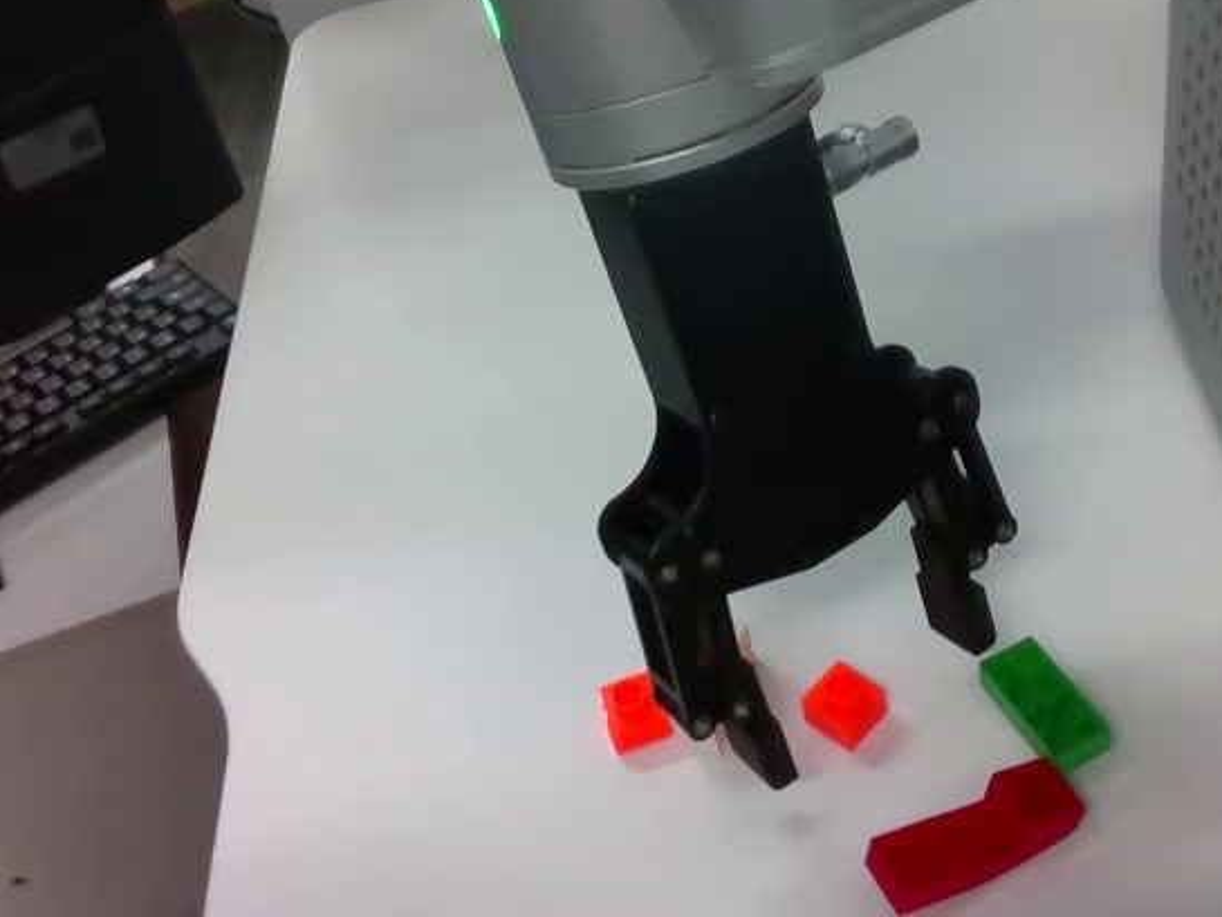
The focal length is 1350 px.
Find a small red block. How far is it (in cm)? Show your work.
Pixel: (848, 698)
Endpoints: (816, 679), (874, 729)
Size in the image = √((874 - 816)² + (729 - 679)²) = 77 px
Physical size ≈ 1.9 cm
Depth = focal length · physical size / size in the image = 1350 · 1.9 / 77 = 33.3 cm
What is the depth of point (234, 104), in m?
2.052
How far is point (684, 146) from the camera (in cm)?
23.0
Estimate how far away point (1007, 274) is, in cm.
45.5
